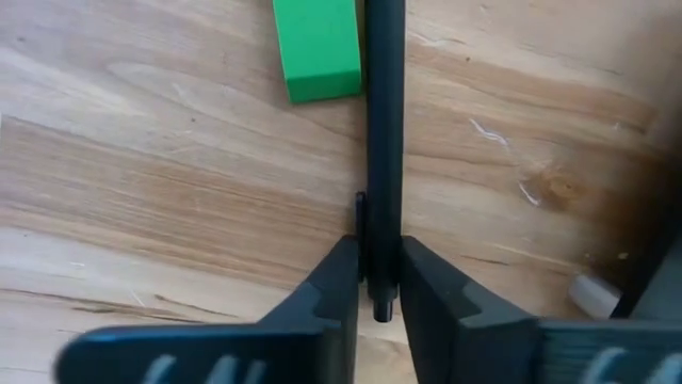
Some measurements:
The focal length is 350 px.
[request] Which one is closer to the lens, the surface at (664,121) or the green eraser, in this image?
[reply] the green eraser
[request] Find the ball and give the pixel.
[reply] no ball visible
